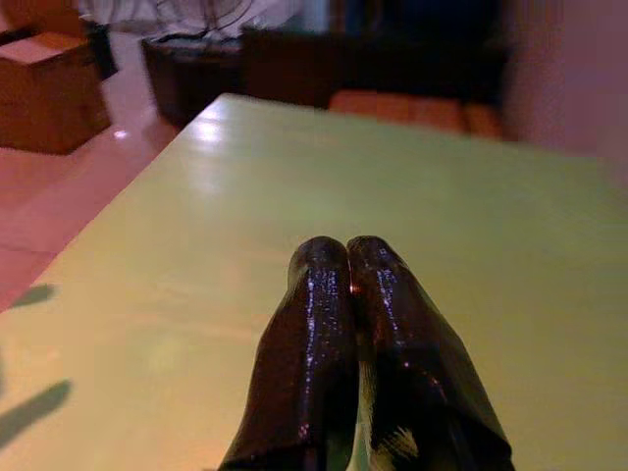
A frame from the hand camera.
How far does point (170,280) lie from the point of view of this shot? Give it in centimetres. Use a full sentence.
In this image, the depth of point (170,280) is roughly 27.4 centimetres.

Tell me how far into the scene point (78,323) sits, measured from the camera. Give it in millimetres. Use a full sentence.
The z-distance from the camera to point (78,323) is 242 millimetres.

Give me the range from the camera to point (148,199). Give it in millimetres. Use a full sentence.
Measured from the camera, point (148,199) is 340 millimetres away.

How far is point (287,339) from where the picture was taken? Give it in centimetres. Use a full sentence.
Point (287,339) appears at a camera distance of 6.2 centimetres.

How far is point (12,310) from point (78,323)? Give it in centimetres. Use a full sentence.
Taking depth into account, point (12,310) and point (78,323) are 4.5 centimetres apart.

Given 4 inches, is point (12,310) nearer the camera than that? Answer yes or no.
No

